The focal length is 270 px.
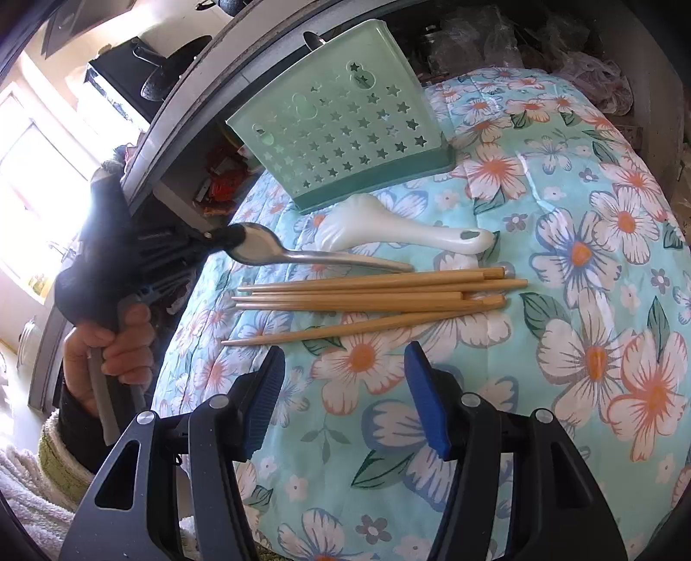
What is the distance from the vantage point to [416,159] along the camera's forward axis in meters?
0.203

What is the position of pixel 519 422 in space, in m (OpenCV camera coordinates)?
(0.059, 0.046, 0.065)

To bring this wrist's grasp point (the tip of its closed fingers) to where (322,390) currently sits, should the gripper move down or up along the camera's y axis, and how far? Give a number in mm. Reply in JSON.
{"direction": "down", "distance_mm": 28}

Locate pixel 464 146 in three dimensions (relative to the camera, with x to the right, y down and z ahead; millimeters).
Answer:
(111, -127, 201)

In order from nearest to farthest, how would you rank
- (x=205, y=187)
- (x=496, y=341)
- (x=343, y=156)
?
(x=496, y=341), (x=343, y=156), (x=205, y=187)

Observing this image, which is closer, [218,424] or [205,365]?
[218,424]

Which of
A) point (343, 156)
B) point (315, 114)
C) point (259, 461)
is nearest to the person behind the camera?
point (259, 461)

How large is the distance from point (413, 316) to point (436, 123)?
174mm

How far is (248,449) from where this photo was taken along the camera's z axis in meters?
0.065

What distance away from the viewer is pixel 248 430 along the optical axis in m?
0.070

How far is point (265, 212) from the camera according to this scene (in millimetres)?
353

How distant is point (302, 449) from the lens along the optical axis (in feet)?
0.454

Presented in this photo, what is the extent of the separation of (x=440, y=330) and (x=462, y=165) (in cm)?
14.1

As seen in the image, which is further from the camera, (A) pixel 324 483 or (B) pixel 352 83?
(B) pixel 352 83

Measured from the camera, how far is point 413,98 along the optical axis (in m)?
0.160

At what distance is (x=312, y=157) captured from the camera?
0.772 ft

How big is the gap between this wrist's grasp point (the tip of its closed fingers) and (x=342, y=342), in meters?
0.044

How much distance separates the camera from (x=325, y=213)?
26.7 cm

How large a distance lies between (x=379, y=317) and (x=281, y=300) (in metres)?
0.095

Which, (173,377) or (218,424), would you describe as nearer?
(218,424)

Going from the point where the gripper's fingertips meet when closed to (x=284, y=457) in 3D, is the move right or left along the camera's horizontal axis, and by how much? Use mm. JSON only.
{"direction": "left", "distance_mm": 38}

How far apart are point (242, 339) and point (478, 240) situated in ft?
0.662

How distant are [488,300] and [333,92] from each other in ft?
0.621

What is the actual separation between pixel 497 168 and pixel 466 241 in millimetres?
83

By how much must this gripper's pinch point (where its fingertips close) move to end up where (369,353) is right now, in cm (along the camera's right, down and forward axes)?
(1.5, 0.4, 2.5)

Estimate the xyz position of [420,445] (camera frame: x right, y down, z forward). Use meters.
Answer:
(0.039, 0.079, 0.110)

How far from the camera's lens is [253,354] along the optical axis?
209 mm
